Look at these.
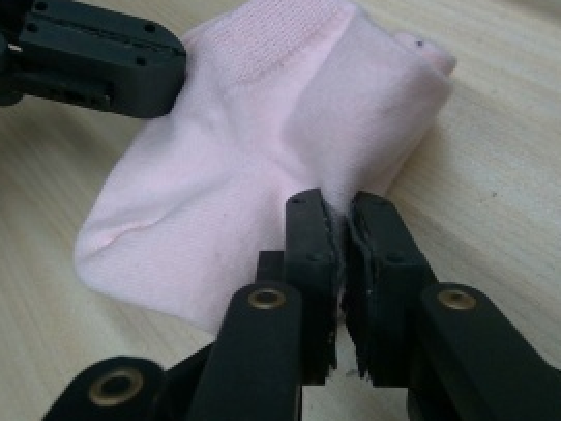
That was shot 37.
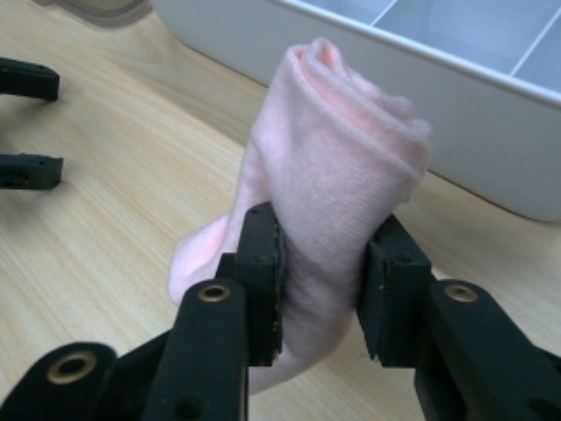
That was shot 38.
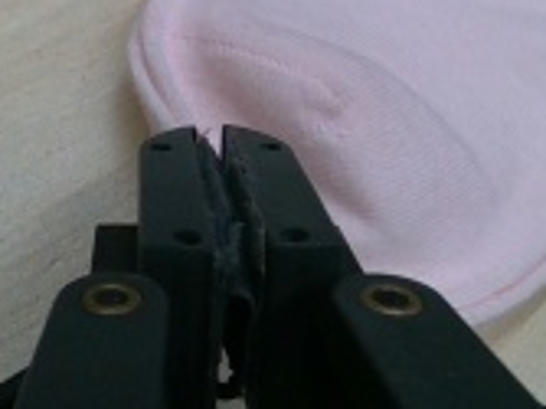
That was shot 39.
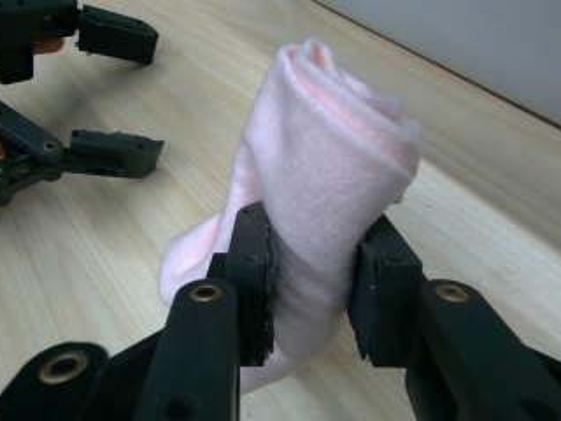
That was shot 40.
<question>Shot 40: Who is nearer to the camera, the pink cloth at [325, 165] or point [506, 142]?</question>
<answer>That would be the pink cloth at [325, 165].</answer>
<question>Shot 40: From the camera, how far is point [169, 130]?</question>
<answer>Approximately 8.0 inches.</answer>
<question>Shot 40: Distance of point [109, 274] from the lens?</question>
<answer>Approximately 6.9 inches.</answer>
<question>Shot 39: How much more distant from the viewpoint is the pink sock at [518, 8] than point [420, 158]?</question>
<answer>Around 1.8 inches deeper.</answer>
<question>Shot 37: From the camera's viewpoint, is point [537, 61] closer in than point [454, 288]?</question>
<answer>no</answer>
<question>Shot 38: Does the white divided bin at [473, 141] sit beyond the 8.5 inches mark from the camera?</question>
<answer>no</answer>
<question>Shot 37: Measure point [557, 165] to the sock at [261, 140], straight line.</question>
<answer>About 2.8 inches apart.</answer>
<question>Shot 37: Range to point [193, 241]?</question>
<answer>Its depth is about 3.6 inches.</answer>
